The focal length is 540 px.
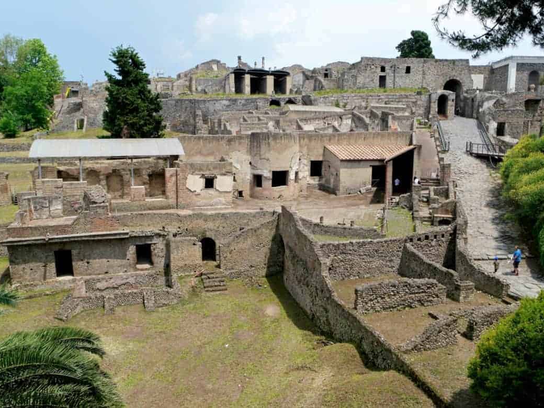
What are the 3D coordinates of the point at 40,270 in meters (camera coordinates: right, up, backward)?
(-8.58, -2.45, -20.07)

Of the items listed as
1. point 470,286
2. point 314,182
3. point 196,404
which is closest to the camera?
point 196,404

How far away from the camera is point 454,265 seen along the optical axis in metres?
18.7

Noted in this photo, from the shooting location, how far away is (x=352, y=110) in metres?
39.0

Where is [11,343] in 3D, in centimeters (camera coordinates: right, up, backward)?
(-413, -221, -860)

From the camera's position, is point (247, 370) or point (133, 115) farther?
point (133, 115)

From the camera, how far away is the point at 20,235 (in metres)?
19.6

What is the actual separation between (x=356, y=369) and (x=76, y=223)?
1239cm

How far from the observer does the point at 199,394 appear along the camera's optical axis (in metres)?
13.4

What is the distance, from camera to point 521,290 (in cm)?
1755

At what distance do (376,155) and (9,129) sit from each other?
31.2 meters

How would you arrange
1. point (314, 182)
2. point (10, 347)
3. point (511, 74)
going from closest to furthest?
1. point (10, 347)
2. point (314, 182)
3. point (511, 74)

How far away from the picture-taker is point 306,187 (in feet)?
98.3

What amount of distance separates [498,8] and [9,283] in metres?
18.2

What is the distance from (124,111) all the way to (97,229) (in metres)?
15.9

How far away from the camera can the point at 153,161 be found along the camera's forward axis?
88.4 ft

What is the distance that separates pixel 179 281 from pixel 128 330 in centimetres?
403

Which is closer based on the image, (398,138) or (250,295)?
(250,295)

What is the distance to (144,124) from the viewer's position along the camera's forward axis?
114ft

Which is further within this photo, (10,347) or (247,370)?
(247,370)

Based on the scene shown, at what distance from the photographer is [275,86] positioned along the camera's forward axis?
168 ft

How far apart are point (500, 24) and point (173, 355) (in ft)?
40.6

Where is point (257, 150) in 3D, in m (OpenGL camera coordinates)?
(-0.77, 2.78, -28.18)
